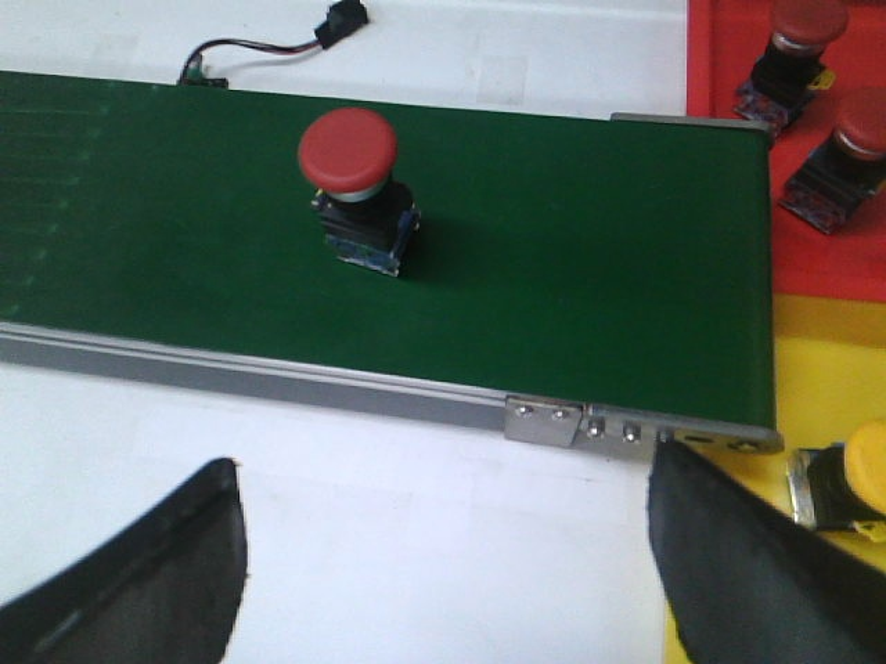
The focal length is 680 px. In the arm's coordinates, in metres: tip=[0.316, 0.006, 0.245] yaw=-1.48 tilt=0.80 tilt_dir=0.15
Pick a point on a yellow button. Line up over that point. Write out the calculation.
Yellow button: at (865, 448)
Going straight down, the gripper lands at: (490, 592)
Gap right in the image ≈ 0.149 m
Gap up in the image ≈ 0.044 m
Image right, in the arm's axes = (cos(yaw), sin(yaw)) = (cos(-1.48), sin(-1.48)) = (0.091, -0.996)
Image up, in the arm's axes = (-sin(yaw), cos(yaw)) = (0.996, 0.091)
Move = gap right × image right + gap up × image up = 0.149 × (0.091, -0.996) + 0.044 × (0.996, 0.091) = (0.057, -0.144) m
New position = tip + move = (0.316, 0.006) + (0.057, -0.144) = (0.373, -0.138) m
Length of the move = √(0.057² + (-0.144)²) = 0.155 m
Lined up before the move (within 0.02 m)? 0.155 ≥ 0.02, so no
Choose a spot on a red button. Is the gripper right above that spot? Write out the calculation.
Red button: at (349, 145)
Going straight down, the gripper lands at: (490, 592)
Gap right in the image ≈ -0.042 m
Gap up in the image ≈ 0.149 m
Image right, in the arm's axes = (cos(yaw), sin(yaw)) = (cos(-1.48), sin(-1.48)) = (0.091, -0.996)
Image up, in the arm's axes = (-sin(yaw), cos(yaw)) = (0.996, 0.091)
Move = gap right × image right + gap up × image up = -0.042 × (0.091, -0.996) + 0.149 × (0.996, 0.091) = (0.145, 0.055) m
New position = tip + move = (0.316, 0.006) + (0.145, 0.055) = (0.461, 0.061) m
Length of the move = √(0.145² + 0.055²) = 0.155 m
Lined up (within 0.02 m)? 0.155 ≥ 0.02, so no
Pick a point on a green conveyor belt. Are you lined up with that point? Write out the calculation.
Green conveyor belt: at (589, 255)
Going straight down, the gripper lands at: (490, 592)
Gap right in the image ≈ 0.055 m
Gap up in the image ≈ 0.139 m
Image right, in the arm's axes = (cos(yaw), sin(yaw)) = (cos(-1.48), sin(-1.48)) = (0.091, -0.996)
Image up, in the arm's axes = (-sin(yaw), cos(yaw)) = (0.996, 0.091)
Move = gap right × image right + gap up × image up = 0.055 × (0.091, -0.996) + 0.139 × (0.996, 0.091) = (0.143, -0.042) m
New position = tip + move = (0.316, 0.006) + (0.143, -0.042) = (0.459, -0.036) m
Length of the move = √(0.143² + (-0.042)²) = 0.149 m
Lined up (within 0.02 m)? 0.149 ≥ 0.02, so no
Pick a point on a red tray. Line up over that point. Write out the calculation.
Red tray: at (841, 263)
Going straight down, the gripper lands at: (490, 592)
Gap right in the image ≈ 0.198 m
Gap up in the image ≈ 0.162 m
Image right, in the arm's axes = (cos(yaw), sin(yaw)) = (cos(-1.48), sin(-1.48)) = (0.091, -0.996)
Image up, in the arm's axes = (-sin(yaw), cos(yaw)) = (0.996, 0.091)
Move = gap right × image right + gap up × image up = 0.198 × (0.091, -0.996) + 0.162 × (0.996, 0.091) = (0.179, -0.182) m
New position = tip + move = (0.316, 0.006) + (0.179, -0.182) = (0.495, -0.176) m
Length of the move = √(0.179² + (-0.182)²) = 0.255 m
Lined up before the move (within 0.02 m)? 0.255 ≥ 0.02, so no
